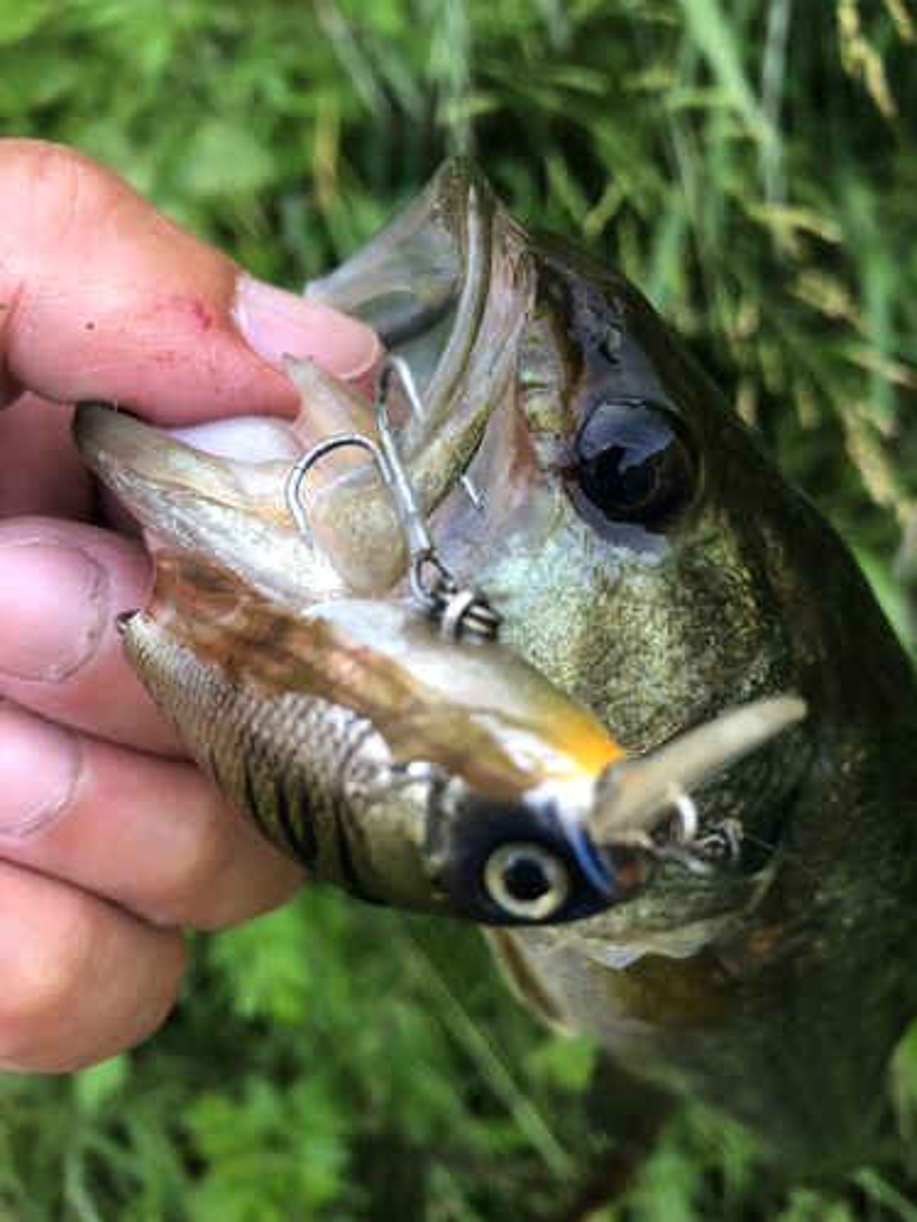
Relative to the camera, the treble hook at (407,514) sits at a depth of 12.7 centimeters.
The length of the treble hook at (407,514) is about 2.5 centimeters.
